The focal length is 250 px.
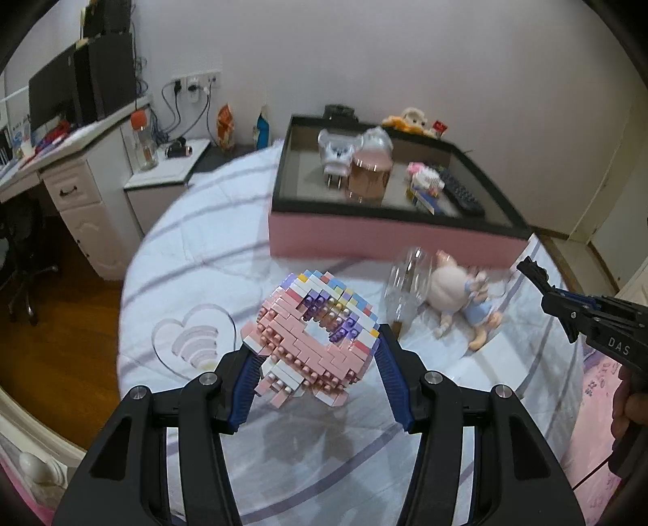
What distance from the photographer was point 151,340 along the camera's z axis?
0.485 feet

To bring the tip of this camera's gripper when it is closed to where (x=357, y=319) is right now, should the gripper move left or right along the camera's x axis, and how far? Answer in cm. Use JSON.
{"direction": "right", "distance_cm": 1.8}

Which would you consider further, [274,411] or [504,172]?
[504,172]

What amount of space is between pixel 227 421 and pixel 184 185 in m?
0.95

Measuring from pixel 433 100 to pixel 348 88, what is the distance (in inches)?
17.24

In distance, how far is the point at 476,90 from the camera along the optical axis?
87.0 centimetres

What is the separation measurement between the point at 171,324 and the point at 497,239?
306mm

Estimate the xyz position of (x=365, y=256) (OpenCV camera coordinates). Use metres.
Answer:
(0.042, -0.008, 0.221)

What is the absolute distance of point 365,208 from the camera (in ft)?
0.61

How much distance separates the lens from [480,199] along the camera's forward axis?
296 mm

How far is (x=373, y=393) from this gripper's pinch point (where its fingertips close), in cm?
6.4

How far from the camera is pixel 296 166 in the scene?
323 millimetres

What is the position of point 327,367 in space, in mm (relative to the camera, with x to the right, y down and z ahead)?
(4, 42, 96)

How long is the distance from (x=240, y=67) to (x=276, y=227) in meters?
1.06

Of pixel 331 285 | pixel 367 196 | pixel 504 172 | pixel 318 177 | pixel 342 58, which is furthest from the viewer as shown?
pixel 504 172

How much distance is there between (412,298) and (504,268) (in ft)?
0.55

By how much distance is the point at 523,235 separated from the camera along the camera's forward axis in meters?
0.21

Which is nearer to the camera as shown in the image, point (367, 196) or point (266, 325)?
point (266, 325)

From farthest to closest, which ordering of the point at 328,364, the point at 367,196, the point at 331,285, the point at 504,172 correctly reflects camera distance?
the point at 504,172 > the point at 367,196 > the point at 331,285 > the point at 328,364

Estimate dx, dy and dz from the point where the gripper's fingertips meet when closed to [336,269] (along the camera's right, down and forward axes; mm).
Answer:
(16, -32, 83)

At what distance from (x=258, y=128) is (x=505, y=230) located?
0.98 meters

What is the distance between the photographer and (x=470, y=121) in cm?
101.2

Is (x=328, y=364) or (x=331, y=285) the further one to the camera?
(x=331, y=285)

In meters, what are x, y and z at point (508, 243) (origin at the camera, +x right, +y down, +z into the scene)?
(0.206, -0.024, 0.212)

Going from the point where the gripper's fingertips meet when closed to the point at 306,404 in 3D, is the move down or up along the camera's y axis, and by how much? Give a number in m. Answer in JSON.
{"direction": "down", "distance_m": 0.051}

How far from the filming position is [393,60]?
80.1 cm

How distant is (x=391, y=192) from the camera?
0.30m
